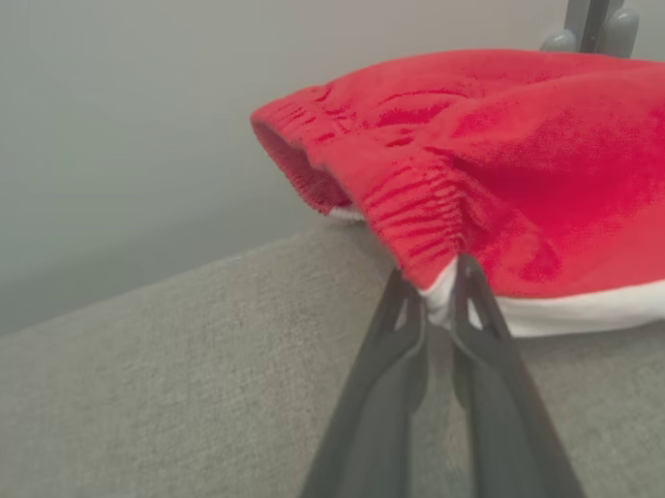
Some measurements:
Estimate depth: the surface at (18, 147). Give it in centimetres. Leave out the unit.
36.9

Determine whether the surface at (124, 463) is positioned at a distance of less than 9.3 cm from the camera. True or false?
false

Need depth of the surface at (18, 43) from the camera. Give it in centimetres. Leave out the unit.
32.1

Tell me how far into the scene the surface at (210, 73) sits, measured from the camera. Give it in centimetres. Leave out the unit.
36.9

Give an estimate of the distance between the surface at (115, 180) and the surface at (18, 43). Give it in centimetres. Leave out the unit.
11.3

Can you tell how far the surface at (111, 422) is from the camera in centimetres? Leave out the unit.
16.0

Looking at this photo, would you say the surface at (199, 326) is nearer to the camera than the surface at (115, 180)? True or false?
true

